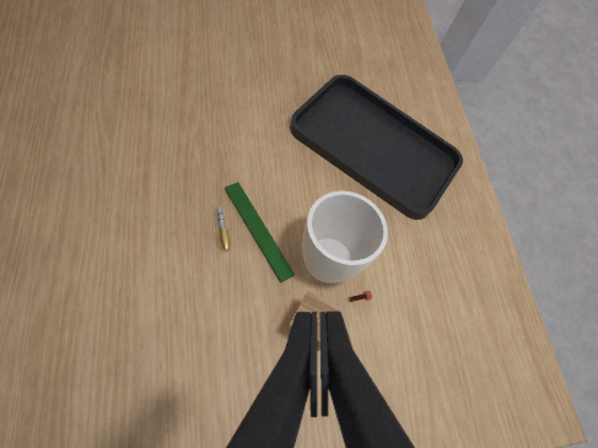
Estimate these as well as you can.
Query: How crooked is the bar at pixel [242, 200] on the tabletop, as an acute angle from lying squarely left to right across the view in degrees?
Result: 59
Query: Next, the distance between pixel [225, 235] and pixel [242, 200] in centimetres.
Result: 5.0
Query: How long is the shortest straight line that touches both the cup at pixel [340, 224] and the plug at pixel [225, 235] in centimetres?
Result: 7.8
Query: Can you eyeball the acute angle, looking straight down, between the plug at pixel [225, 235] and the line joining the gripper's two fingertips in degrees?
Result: 76
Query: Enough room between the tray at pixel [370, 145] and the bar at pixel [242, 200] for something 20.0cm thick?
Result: Nope
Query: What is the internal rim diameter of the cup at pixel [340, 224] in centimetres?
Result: 7.1
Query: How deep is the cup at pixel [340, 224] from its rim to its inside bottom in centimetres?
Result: 7.9
